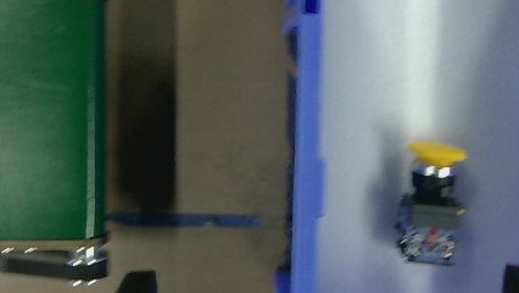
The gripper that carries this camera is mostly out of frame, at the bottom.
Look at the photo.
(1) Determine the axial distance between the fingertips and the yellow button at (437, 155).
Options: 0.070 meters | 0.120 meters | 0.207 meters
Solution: 0.207 meters
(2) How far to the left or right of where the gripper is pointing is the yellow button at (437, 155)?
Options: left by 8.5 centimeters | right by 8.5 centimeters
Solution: right by 8.5 centimeters
